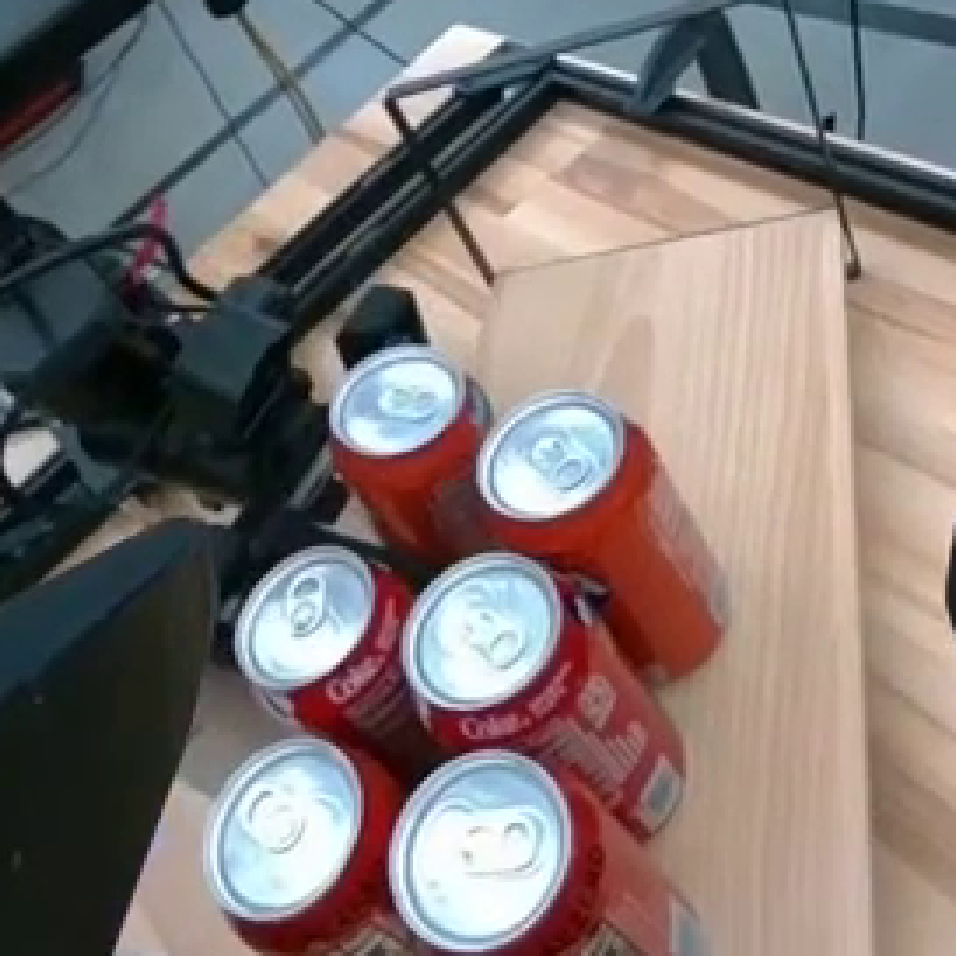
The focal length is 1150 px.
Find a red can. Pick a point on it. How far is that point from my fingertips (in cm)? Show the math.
Where the fingertips would meet: pixel (601, 555), depth ≈ 10.9 cm
Red can: pixel (306, 807), depth ≈ 34.5 cm
Ahead = object depth − fingertip depth = 34.5 − 10.9 = 23.6 cm
Right of the fingertips ≈ -6.6 cm
Down from the fingertips ≈ 11.7 cm
Total distance = √(ahead² + right² + down²) = √(23.6² + (-6.6)² + 11.7²) = 27.2 cm
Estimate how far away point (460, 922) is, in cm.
30.3
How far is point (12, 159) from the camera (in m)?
3.267
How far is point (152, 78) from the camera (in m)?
3.227
